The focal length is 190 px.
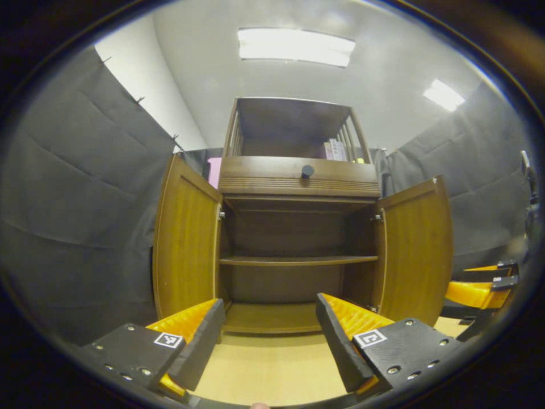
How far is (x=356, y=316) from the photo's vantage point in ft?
0.276

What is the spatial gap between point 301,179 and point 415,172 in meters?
0.407

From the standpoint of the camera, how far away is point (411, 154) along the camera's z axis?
1.310 feet

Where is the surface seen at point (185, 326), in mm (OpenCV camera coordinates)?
(-46, 75, 68)

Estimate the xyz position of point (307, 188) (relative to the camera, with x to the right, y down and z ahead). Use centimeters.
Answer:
(4.1, -2.2, 20.9)

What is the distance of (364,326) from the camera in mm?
73

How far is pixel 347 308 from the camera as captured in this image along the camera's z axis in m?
0.097

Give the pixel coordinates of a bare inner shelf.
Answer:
(298, 259)

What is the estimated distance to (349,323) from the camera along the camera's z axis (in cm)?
7.9

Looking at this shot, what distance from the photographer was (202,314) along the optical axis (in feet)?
0.286

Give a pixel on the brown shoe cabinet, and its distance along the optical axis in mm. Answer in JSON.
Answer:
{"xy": [298, 181], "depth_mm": 209}

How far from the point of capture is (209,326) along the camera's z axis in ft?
0.259

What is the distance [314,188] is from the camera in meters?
0.210
